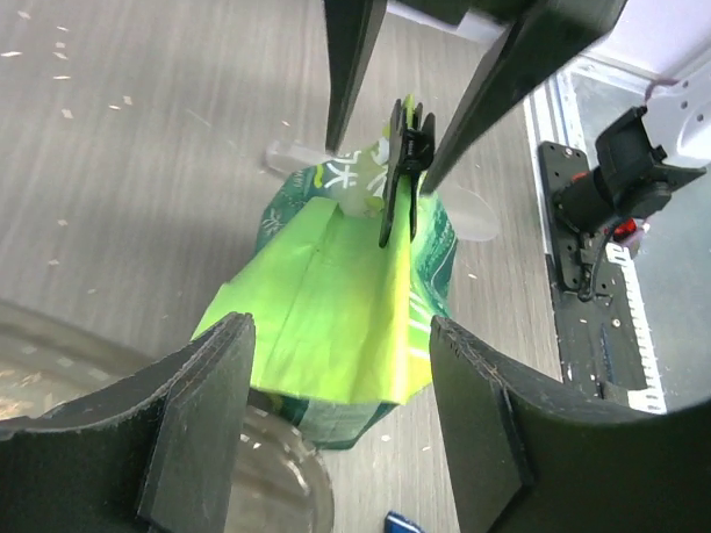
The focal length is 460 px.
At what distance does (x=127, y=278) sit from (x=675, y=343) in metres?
0.581

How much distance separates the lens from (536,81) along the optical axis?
17.3 centimetres

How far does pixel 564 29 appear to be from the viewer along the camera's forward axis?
147 mm

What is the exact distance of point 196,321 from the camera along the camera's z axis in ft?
1.196

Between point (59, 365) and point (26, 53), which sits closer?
point (59, 365)

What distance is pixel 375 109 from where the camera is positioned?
0.514m

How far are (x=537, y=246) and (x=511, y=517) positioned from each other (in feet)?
1.562

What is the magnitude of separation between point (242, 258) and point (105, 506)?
1.131 ft

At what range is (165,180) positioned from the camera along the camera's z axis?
1.315ft

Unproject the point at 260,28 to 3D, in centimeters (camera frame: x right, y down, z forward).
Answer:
(-10.6, -26.5, 50.5)

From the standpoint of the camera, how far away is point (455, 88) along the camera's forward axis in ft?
1.878

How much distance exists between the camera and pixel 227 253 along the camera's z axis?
0.394 meters

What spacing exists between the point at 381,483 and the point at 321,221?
226 mm

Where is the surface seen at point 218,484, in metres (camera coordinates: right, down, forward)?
(-0.033, 0.053, 0.109)

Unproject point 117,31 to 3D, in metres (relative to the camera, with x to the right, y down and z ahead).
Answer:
(-0.234, -0.231, 0.442)

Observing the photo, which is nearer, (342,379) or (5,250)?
(342,379)

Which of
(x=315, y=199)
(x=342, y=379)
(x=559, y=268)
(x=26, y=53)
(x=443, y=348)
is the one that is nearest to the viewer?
(x=443, y=348)

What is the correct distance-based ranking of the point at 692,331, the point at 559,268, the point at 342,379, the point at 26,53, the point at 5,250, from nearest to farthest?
the point at 342,379
the point at 5,250
the point at 26,53
the point at 559,268
the point at 692,331

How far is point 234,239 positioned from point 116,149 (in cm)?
13.1

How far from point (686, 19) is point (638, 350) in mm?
496

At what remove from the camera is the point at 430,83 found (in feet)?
1.840

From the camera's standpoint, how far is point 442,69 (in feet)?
1.896
